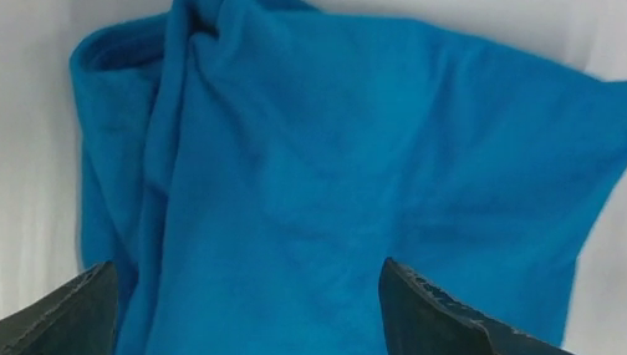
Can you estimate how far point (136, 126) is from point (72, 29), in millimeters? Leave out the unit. 37
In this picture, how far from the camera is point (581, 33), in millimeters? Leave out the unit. 298
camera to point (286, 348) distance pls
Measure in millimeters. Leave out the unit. 220
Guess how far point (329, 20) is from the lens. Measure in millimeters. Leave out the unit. 198
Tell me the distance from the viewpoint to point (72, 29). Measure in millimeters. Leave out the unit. 169
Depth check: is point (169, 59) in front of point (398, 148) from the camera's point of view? yes
